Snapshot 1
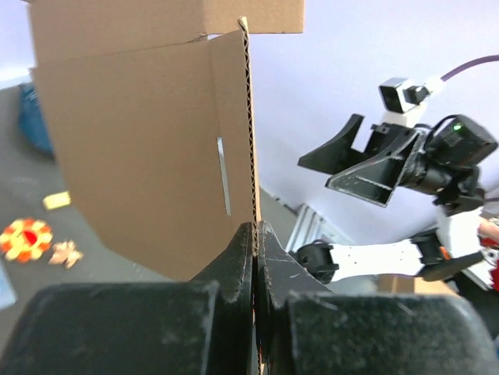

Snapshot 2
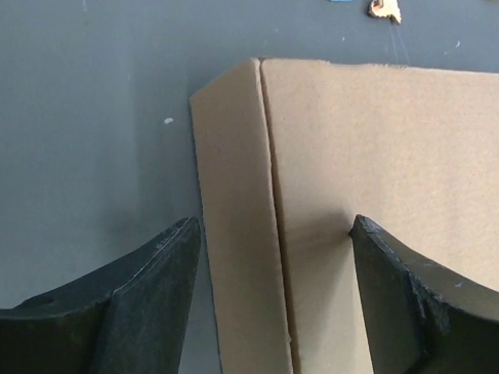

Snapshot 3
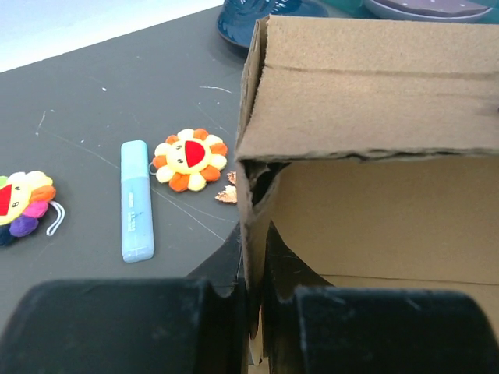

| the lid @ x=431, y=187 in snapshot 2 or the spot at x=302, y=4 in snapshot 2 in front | The lid @ x=431, y=187 in snapshot 2. |
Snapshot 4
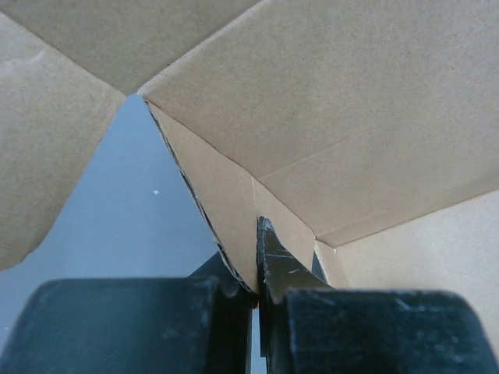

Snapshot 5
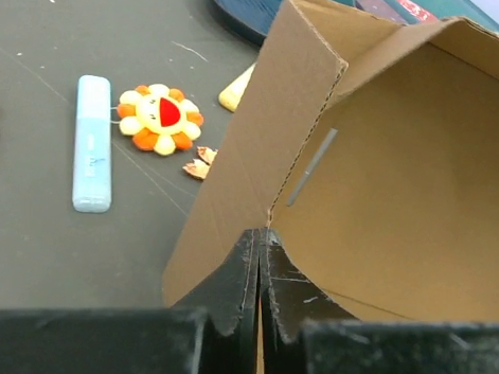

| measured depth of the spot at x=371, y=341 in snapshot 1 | 30 millimeters. |
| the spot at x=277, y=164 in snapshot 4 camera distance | 137 millimeters. |
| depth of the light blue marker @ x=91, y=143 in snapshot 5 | 285 millimeters. |
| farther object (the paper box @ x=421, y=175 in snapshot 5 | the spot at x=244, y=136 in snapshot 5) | The paper box @ x=421, y=175 in snapshot 5. |
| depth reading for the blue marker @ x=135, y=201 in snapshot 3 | 247 millimeters. |
